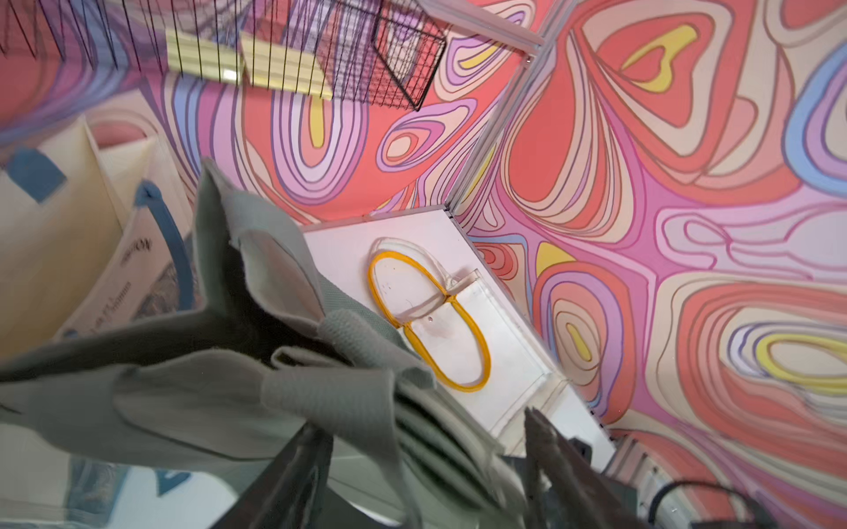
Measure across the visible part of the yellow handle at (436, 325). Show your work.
Physical size: about 35.0 cm
Endpoints: (376, 255), (486, 383)
Apparent size = sqrt((486 - 376)^2 + (383 - 255)^2) = 169 px
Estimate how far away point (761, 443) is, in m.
0.519
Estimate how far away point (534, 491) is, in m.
0.087
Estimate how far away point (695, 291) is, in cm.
54.8
